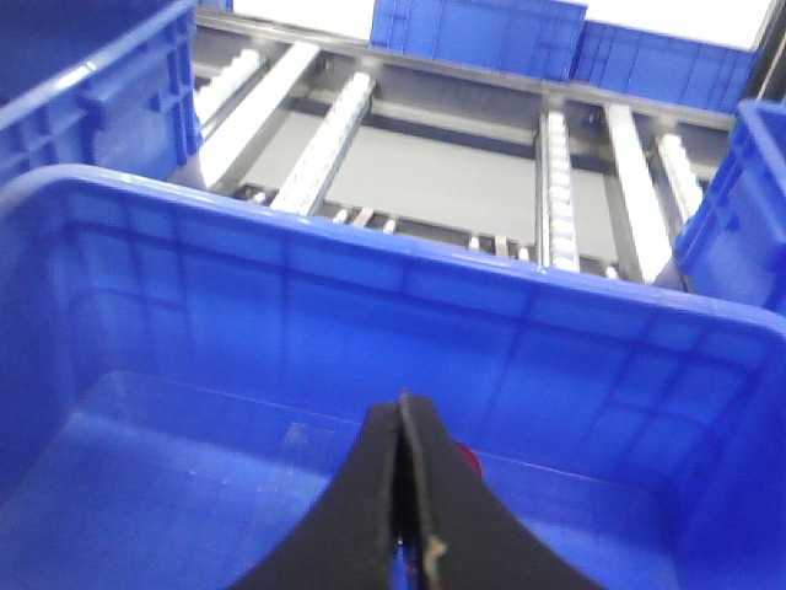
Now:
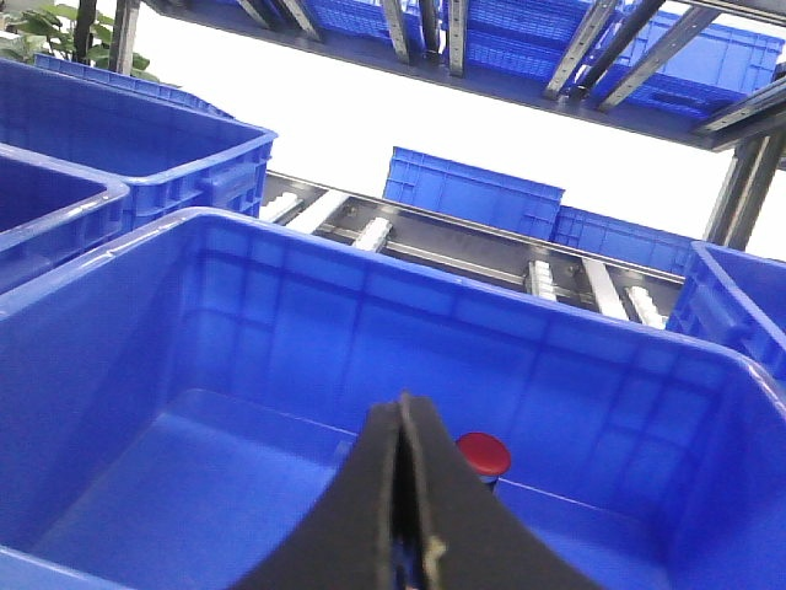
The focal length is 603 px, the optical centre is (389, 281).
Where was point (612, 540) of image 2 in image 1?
[612, 522]
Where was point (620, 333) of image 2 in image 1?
[628, 306]
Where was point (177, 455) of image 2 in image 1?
[89, 473]
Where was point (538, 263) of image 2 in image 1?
[551, 116]
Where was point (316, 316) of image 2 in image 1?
[234, 294]
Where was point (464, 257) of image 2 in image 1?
[464, 113]
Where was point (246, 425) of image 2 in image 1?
[176, 417]
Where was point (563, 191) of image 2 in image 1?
[585, 8]
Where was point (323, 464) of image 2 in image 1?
[271, 456]
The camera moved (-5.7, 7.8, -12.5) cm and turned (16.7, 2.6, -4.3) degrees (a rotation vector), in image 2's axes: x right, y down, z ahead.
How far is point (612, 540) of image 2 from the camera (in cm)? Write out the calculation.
Same point in image 1: (612, 522)
Lens distortion: small
Without the rotation = (612, 522) rotated by (-16.7, -2.6, 4.3) degrees = (591, 773)
Parallax in y = 773 - 540 = 233 px
Pixels from centre = 773 - 281 = 492 px
Depth = (focal length · move down - pixels from centre · move ahead) / parallax = (603 · 7.8 - 492 · (-12.5)) / 233 = (4703.4 - (-6150)) / 233 = 10853.4 / 233 = 46.6 cm
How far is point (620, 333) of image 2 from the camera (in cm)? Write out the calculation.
Same point in image 1: (628, 306)
Lens distortion: small
Without the rotation = (628, 306) rotated by (-16.7, -2.6, 4.3) degrees = (601, 506)
Parallax in y = 506 - 333 = 173 px
Pixels from centre = 506 - 281 = 225 px
Depth = (focal length · move down - pixels from centre · move ahead) / parallax = (603 · 7.8 - 225 · (-12.5)) / 173 = (4703.4 - (-2812.5)) / 173 = 7515.9 / 173 = 43.4 cm
